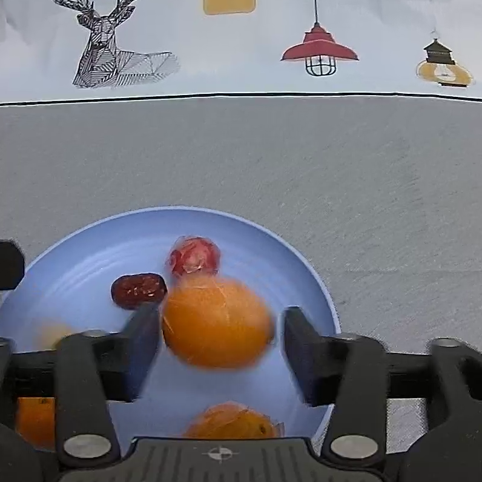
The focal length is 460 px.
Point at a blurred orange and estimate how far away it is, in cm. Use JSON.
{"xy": [217, 323], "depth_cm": 12.8}
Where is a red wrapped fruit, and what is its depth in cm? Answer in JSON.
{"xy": [194, 257], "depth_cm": 26.0}
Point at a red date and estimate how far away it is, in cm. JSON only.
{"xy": [136, 290], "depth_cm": 26.0}
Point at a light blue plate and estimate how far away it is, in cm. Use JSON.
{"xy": [286, 251], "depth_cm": 26.5}
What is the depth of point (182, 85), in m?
0.454
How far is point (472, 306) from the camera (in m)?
0.246
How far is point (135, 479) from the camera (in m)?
0.051
